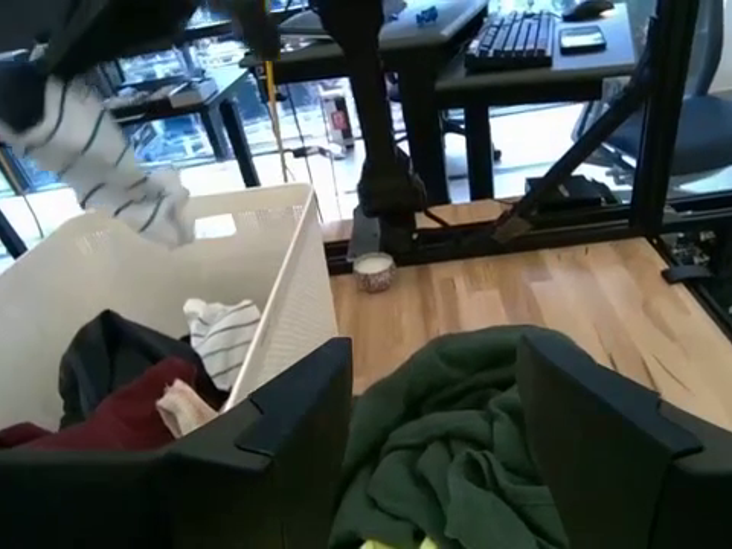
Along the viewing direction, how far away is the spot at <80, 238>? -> 22.5 inches
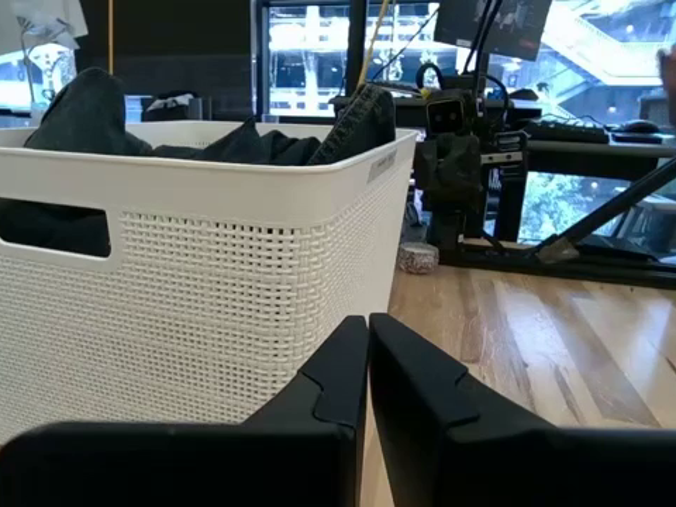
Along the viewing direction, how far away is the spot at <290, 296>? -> 8.5 inches
